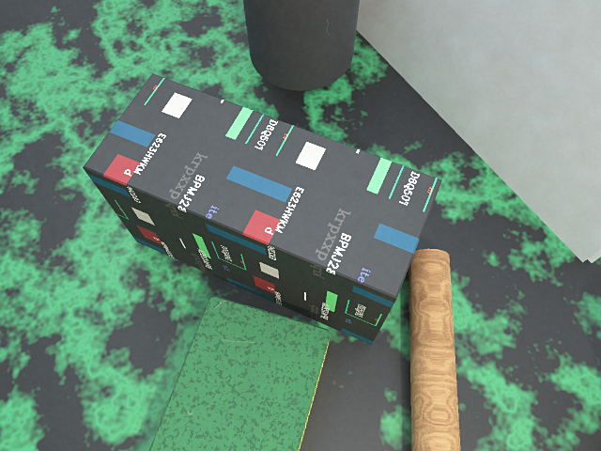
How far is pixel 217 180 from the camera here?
9.68 inches

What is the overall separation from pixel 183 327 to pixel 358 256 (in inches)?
5.27

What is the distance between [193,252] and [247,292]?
45 mm

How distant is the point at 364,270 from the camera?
22.6 cm

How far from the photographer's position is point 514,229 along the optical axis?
33.6 cm

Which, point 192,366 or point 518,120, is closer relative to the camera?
point 192,366

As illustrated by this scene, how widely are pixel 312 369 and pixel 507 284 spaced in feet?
0.463

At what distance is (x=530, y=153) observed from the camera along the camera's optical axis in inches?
12.42

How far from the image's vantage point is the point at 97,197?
1.139 feet

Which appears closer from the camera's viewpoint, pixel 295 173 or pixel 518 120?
pixel 295 173

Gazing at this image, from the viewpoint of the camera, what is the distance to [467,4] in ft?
0.971

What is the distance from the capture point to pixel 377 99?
1.255 ft

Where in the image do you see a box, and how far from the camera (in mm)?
(265, 204), 240 mm

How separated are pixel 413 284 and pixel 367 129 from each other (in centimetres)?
12.7

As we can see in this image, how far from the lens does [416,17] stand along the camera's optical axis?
0.341 m

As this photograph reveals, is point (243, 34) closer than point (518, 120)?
No

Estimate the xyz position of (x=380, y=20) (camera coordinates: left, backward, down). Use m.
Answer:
(-0.059, -0.377, -0.151)

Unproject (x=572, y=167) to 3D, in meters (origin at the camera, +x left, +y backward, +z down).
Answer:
(-0.155, -0.292, -0.033)
